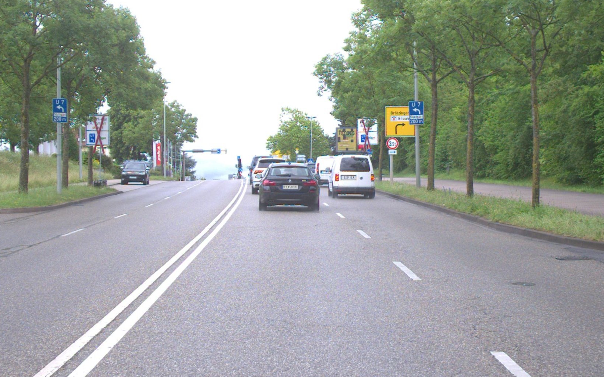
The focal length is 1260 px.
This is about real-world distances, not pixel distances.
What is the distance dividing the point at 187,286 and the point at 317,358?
5.48 m

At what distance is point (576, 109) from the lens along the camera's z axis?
51316mm

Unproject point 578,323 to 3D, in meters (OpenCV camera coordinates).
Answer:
(2.68, 1.30, 12.17)

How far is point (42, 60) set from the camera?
48.2 m

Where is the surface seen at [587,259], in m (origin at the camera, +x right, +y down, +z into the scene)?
(4.66, 1.15, 20.53)

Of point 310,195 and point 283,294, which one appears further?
point 310,195

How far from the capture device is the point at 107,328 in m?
11.4

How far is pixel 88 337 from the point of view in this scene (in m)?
11.0

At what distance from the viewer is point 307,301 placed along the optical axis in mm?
13927

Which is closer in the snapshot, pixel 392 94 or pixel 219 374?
pixel 219 374

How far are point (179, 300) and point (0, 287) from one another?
320 cm

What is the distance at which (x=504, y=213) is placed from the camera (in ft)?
102

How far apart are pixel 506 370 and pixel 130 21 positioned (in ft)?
125

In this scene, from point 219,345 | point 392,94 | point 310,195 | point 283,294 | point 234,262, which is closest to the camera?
point 219,345

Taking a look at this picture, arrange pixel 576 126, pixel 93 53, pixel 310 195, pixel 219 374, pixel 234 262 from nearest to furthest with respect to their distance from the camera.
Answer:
pixel 219 374
pixel 234 262
pixel 310 195
pixel 576 126
pixel 93 53

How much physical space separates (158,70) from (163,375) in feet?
161

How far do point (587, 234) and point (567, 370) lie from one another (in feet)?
47.9

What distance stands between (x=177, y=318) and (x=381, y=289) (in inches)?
150

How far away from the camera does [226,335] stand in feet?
36.2

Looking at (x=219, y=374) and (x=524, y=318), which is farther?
(x=524, y=318)

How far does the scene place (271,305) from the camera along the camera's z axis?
1340 centimetres

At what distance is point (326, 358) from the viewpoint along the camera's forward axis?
9898 millimetres

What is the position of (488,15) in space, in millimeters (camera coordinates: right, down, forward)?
(4469, -4125, 30109)
